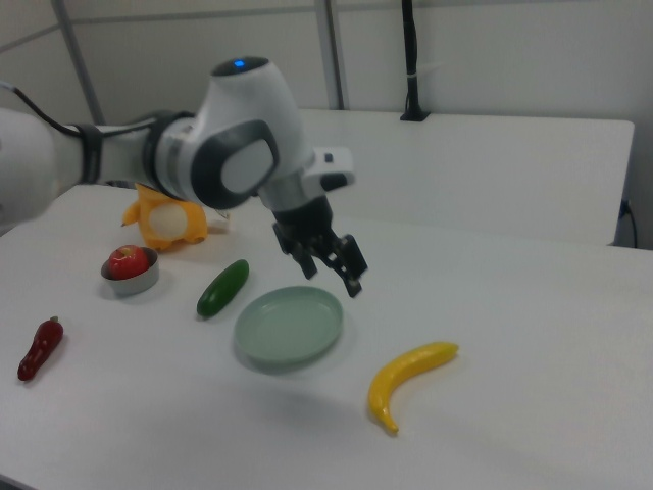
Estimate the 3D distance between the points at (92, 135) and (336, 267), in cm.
34.6
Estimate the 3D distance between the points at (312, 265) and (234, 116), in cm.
31.7
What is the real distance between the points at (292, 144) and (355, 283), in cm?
22.3
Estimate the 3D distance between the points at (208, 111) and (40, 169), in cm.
20.2
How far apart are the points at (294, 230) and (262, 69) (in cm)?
21.1
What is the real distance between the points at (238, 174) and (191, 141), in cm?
6.0
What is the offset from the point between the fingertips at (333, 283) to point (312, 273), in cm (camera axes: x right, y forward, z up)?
-3.0, 2.9, 1.4
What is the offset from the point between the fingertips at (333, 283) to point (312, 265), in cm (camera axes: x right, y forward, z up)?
-3.0, 2.5, 2.4
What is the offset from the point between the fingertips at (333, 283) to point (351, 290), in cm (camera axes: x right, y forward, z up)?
2.5, -4.4, -0.7
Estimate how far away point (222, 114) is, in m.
0.666
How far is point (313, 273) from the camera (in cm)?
93.1
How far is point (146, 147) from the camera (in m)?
0.710
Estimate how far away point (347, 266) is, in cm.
80.9
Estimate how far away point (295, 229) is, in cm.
79.5
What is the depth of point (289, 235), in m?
0.808
